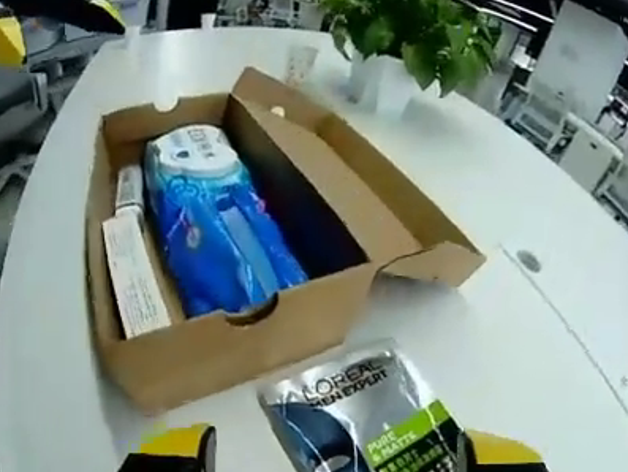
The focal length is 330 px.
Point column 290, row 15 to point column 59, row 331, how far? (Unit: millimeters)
6174
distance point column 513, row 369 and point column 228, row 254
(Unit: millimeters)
264
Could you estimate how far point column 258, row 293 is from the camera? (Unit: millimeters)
194
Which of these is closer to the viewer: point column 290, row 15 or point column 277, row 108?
point column 277, row 108
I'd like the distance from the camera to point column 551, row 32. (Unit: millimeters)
3461
